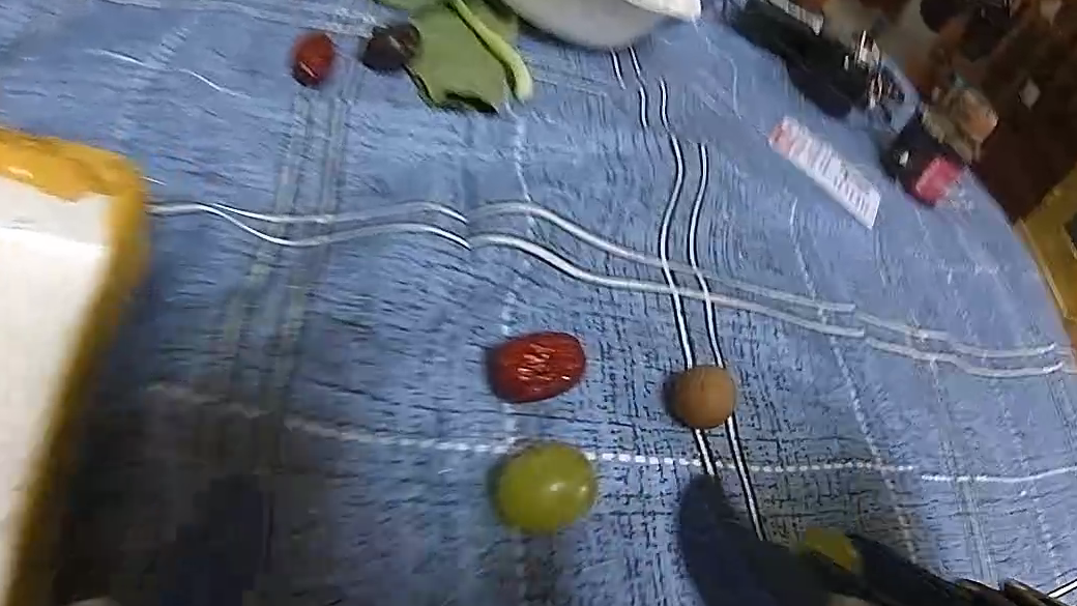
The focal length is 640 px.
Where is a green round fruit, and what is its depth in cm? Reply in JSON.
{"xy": [546, 484], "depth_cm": 16.1}
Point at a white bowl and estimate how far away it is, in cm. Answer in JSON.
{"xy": [591, 17], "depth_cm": 30.3}
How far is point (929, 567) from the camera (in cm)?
19.5
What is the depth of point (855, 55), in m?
0.371
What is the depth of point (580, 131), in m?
0.261
